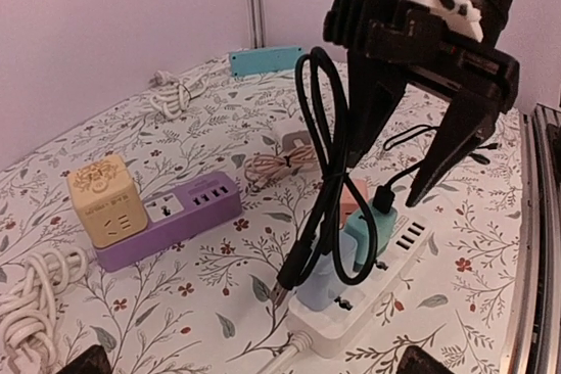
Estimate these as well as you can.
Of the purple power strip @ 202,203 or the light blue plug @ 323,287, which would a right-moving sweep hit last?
The light blue plug.

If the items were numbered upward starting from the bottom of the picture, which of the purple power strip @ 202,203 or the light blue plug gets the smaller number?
The light blue plug.

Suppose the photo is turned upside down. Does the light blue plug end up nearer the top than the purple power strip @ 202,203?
Yes.

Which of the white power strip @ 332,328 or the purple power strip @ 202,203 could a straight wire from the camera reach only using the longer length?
The purple power strip.

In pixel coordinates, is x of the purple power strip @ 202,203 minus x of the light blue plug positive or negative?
Negative.

